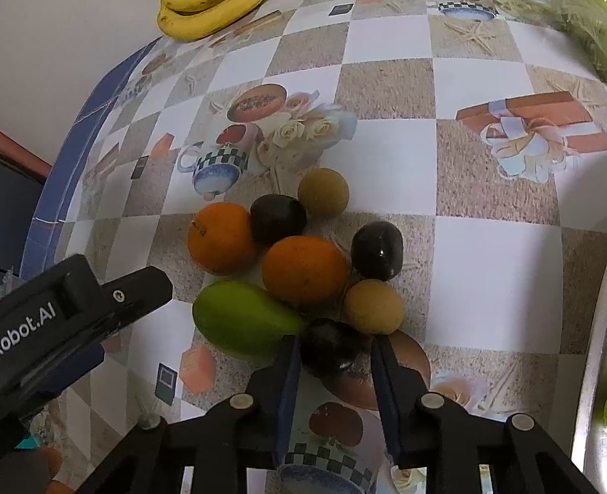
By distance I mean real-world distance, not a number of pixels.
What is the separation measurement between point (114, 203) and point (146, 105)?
0.438ft

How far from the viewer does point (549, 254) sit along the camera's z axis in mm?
107

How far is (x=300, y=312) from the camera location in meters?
0.134

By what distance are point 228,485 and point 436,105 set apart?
0.195 m

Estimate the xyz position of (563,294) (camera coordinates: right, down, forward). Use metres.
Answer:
(0.117, 0.020, 0.099)

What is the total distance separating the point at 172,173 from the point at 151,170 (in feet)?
0.122

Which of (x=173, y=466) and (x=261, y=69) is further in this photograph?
(x=261, y=69)

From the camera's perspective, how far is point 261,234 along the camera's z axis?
153mm

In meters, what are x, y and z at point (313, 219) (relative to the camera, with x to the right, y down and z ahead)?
(0.005, -0.014, 0.162)

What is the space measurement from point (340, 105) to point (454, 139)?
7.7cm

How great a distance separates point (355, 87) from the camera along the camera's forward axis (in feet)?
0.597

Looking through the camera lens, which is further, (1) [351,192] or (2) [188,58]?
(2) [188,58]

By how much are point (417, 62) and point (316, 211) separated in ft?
0.428

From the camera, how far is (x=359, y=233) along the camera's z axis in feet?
0.423

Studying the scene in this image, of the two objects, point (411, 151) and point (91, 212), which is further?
point (91, 212)

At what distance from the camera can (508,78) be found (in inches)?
5.48

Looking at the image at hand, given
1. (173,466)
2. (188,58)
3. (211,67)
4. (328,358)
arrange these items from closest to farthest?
(173,466) < (328,358) < (211,67) < (188,58)

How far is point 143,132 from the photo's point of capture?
0.930 ft

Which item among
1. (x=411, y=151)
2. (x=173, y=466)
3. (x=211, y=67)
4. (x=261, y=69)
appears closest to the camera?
(x=173, y=466)

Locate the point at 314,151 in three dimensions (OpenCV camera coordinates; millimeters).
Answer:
(6, -57, 177)

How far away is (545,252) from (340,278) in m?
0.098

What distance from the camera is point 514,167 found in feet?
0.411

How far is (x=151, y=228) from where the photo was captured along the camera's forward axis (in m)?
0.223
